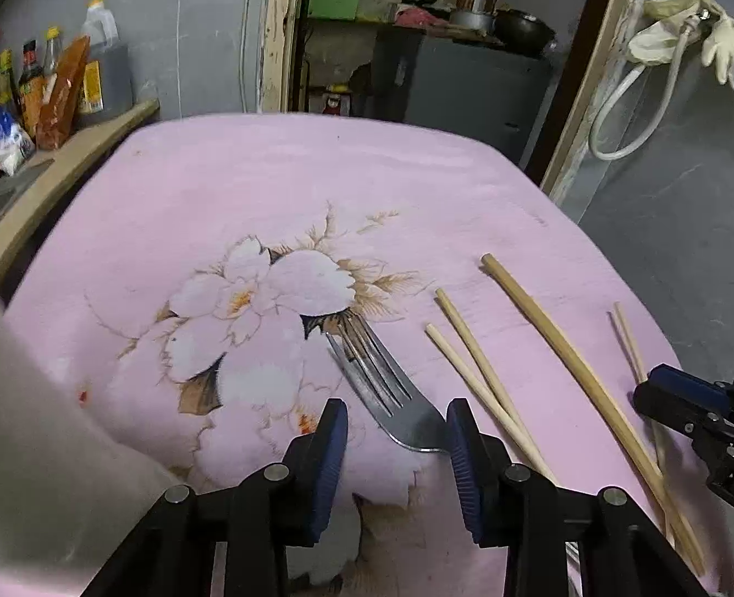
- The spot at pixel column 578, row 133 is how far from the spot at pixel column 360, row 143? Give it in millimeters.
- 666 mm
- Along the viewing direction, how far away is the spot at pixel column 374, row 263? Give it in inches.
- 7.7 in
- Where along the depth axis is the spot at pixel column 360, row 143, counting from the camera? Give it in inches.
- 11.9 in
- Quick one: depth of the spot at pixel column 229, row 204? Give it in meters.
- 0.218 m
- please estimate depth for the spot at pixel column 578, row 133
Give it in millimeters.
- 635 mm
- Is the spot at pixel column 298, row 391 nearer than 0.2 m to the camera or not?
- yep
